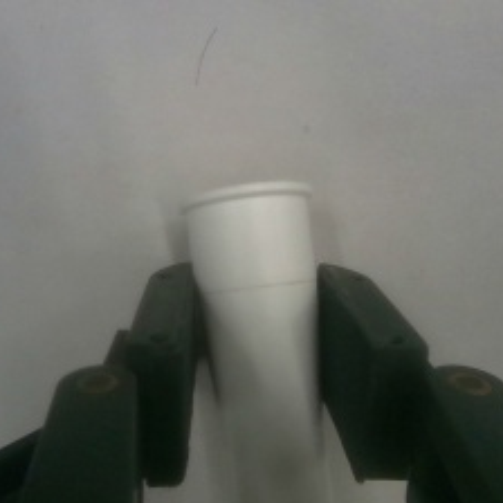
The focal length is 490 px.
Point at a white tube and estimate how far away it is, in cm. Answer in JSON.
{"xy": [248, 218], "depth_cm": 8.2}
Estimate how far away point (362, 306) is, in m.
0.078
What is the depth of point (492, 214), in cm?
11.4
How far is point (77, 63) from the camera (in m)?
0.115
